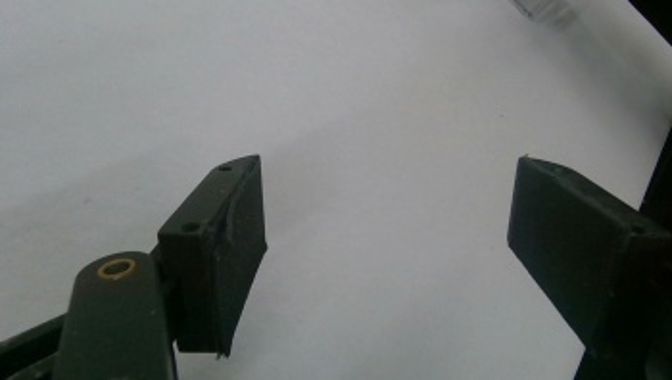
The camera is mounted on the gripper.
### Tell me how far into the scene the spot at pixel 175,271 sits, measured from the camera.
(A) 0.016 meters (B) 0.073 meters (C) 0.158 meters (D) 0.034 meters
(B)

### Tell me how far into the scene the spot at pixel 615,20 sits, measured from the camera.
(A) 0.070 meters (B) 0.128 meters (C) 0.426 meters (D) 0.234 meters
(C)

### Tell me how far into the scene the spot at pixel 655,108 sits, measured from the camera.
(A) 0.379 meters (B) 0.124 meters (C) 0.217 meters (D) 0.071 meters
(A)

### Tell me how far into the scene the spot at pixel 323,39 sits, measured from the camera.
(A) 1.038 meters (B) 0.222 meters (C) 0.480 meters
(B)

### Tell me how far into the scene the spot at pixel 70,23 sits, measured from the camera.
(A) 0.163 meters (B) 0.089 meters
(A)

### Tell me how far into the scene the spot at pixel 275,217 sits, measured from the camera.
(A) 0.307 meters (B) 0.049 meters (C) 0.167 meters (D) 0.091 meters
(C)

